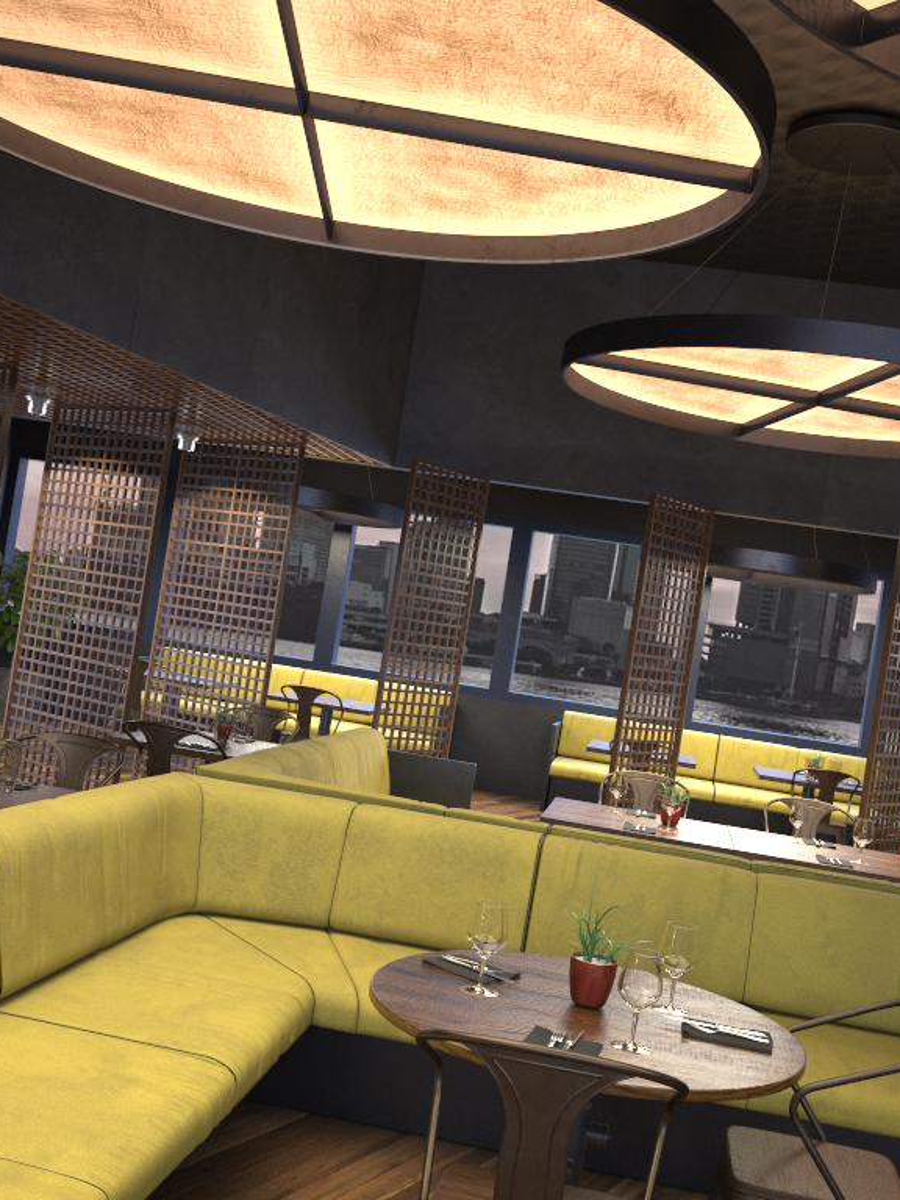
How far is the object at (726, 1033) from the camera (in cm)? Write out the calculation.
Endpoints: (681, 1026), (772, 1043)
True span ~ 21.4 cm
Span in pixels = sqrt((772 - 681)**2 + (1043 - 1026)**2) = 93 px
Focal length ~ 1390 px
Depth = focal length * true span / span in pixels = 1390 * 21.4 / 93 = 319.8 cm
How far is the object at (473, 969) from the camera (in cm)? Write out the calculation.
Endpoints: (424, 954), (512, 981)
True span ~ 22.8 cm
Span in pixels = sqrt((512 - 424)**2 + (981 - 954)**2) = 92 px
Depth = focal length * true span / span in pixels = 1390 * 22.8 / 92 = 344.5 cm
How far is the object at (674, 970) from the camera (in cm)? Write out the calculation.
Endpoints: (684, 922), (666, 1012)
True span ~ 22.1 cm
Span in pixels = sqrt((684 - 666)**2 + (1012 - 922)**2) = 92 px
Depth = focal length * true span / span in pixels = 1390 * 22.1 / 92 = 333.9 cm
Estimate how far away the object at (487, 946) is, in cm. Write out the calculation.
Endpoints: (492, 901), (478, 996)
True span ~ 22.4 cm
Span in pixels = sqrt((492 - 478)**2 + (996 - 901)**2) = 96 px
Depth = focal length * true span / span in pixels = 1390 * 22.4 / 96 = 324.3 cm
